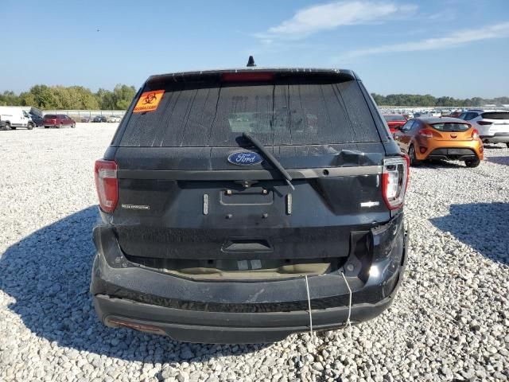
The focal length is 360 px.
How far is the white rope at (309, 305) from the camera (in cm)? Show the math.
Edge pixels: (307, 275), (312, 342)
Real size ~ 36.8 cm
Apparent size = sqrt((312 - 307)**2 + (342 - 275)**2) = 67 px
Depth = focal length * real size / apparent size = 360 * 36.8 / 67 = 197.7 cm
